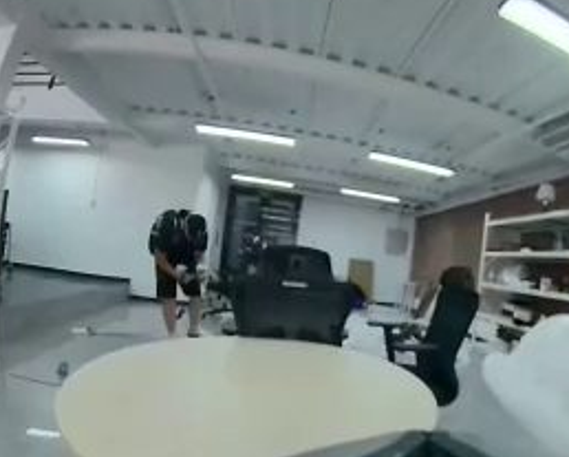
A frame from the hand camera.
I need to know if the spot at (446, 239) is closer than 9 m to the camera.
yep
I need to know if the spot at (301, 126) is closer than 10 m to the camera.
yep
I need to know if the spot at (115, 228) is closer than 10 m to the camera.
yep
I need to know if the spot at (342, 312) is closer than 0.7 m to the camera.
nope
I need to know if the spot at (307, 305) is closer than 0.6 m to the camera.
nope
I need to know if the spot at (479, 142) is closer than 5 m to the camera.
yep
